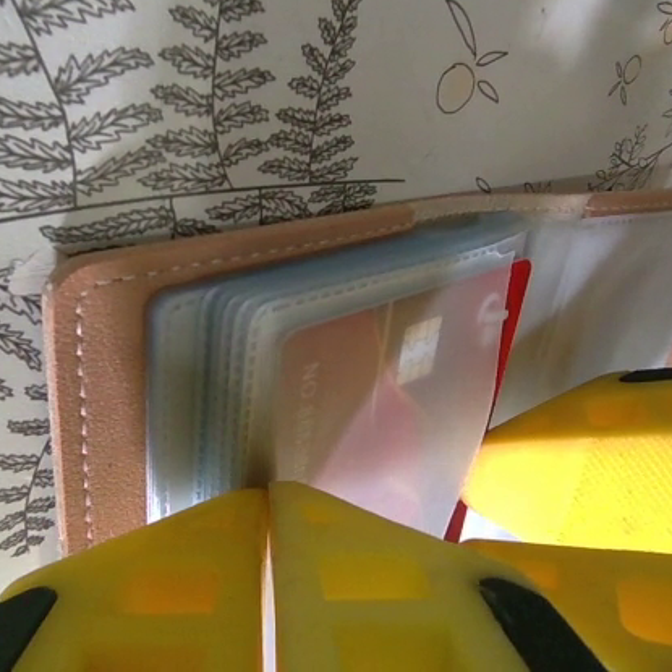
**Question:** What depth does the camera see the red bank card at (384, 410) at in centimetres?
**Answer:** The distance between the lens and the red bank card at (384, 410) is 9.9 cm.

